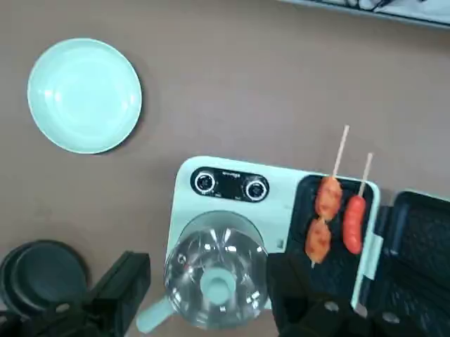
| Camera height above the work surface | 20.0 inches |
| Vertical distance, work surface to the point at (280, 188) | 2.1 inches |
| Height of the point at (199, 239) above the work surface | 5.8 inches |
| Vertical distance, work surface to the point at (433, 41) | 0.0 inches |
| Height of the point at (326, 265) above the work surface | 2.0 inches |
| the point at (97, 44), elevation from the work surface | 0.8 inches |
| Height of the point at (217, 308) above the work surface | 6.3 inches |
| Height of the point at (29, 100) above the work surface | 1.0 inches |
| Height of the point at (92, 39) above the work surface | 0.8 inches |
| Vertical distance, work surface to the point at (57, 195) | 0.0 inches |
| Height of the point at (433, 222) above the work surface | 5.6 inches |
